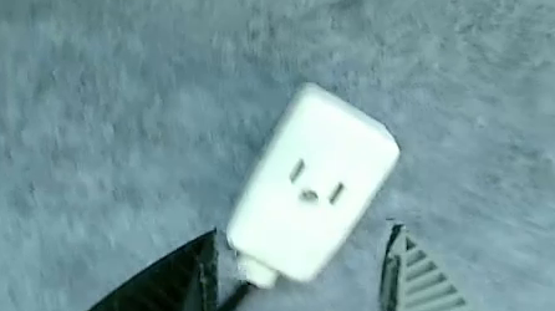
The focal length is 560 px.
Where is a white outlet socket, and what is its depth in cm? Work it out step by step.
Pixel: (311, 183)
Opposite edges: (252, 284), (357, 110)
Size in pixels = sqrt((357 - 252)^2 + (284 - 110)^2) = 203 px
Real size: about 5.9 cm
Depth = focal length * real size / size in pixels = 560 * 5.9 / 203 = 16.3 cm
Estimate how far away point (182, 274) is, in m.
0.12
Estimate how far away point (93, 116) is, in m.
0.17
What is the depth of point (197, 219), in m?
0.17
